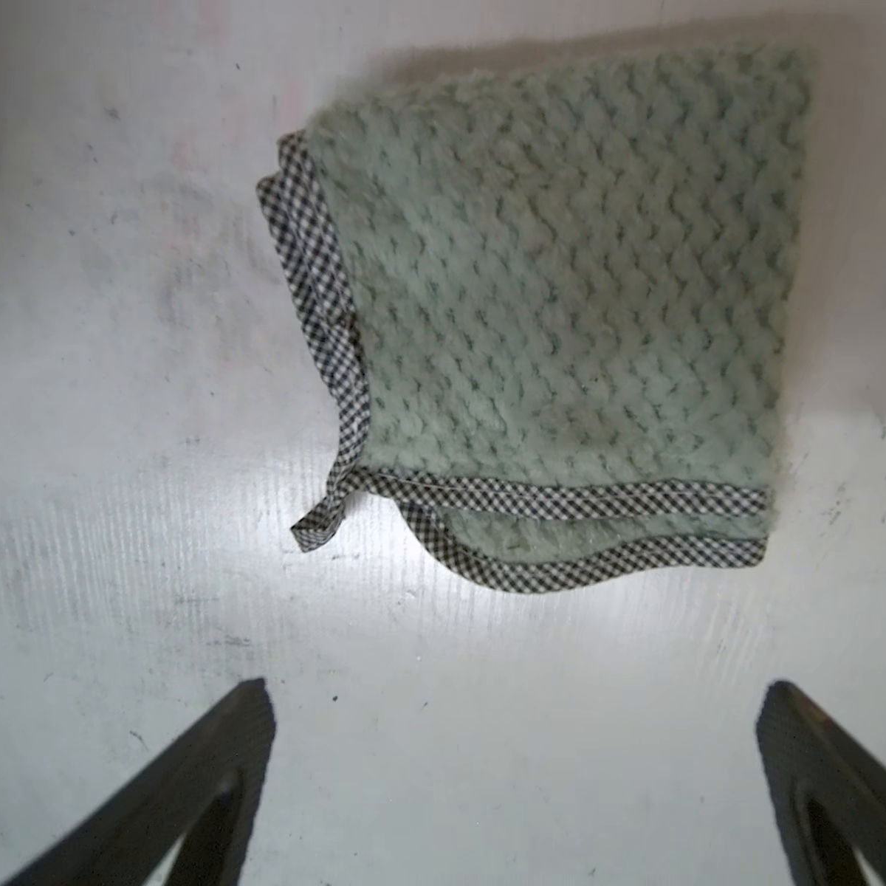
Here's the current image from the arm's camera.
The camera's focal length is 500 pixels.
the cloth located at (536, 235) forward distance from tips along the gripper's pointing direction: 6 cm
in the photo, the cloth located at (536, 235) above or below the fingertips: above
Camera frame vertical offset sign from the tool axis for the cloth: up
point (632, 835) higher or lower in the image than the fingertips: lower
